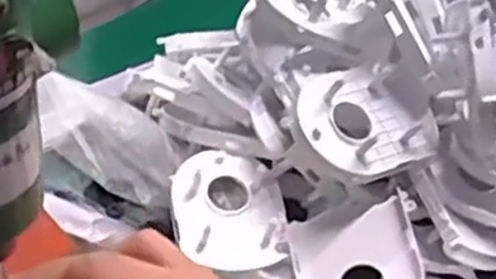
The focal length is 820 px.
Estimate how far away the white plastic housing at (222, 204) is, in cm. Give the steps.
Edges: (223, 150), (223, 273)
Actual size ≈ 7.1 cm
Size in the image = 273 − 150 = 123 px
Distance = focal length × actual size / size in the image = 820 × 7.1 / 123 = 47.3 cm
